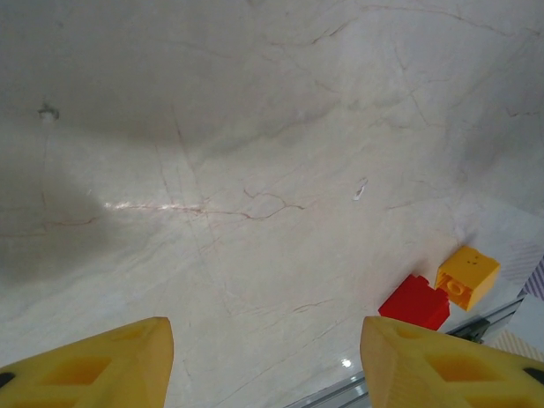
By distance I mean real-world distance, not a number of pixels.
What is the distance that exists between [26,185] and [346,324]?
21.1cm

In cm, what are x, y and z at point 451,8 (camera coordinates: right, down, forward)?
(8.0, -8.7, 15.4)

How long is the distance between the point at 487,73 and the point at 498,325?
23.63 inches

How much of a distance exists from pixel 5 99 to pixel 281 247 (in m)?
0.113

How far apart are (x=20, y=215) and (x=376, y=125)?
140 mm

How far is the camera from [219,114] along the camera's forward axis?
10.9cm

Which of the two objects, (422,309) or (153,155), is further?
(422,309)

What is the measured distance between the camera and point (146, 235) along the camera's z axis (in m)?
0.112

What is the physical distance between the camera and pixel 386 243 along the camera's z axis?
21.9 centimetres

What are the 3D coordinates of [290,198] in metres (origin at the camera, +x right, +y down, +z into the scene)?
(0.008, -0.002, 0.147)

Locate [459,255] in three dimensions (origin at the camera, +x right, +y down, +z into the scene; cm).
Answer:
(16.3, 4.5, 30.3)

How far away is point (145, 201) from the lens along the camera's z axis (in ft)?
0.350

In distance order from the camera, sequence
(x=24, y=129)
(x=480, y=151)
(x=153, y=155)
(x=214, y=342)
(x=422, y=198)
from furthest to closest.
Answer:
(x=480, y=151) → (x=422, y=198) → (x=214, y=342) → (x=153, y=155) → (x=24, y=129)

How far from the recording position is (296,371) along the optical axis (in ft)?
0.737

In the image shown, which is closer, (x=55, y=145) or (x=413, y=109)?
(x=55, y=145)

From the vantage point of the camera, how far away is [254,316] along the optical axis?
16.9 cm

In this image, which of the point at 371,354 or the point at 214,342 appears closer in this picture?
the point at 371,354

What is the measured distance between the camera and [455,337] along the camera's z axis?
0.076 metres

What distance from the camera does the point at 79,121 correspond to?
0.281 ft

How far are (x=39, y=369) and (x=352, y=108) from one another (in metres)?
0.133

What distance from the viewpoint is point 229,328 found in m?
0.161

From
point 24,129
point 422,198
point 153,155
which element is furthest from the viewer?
point 422,198

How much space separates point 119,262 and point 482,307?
0.523 m
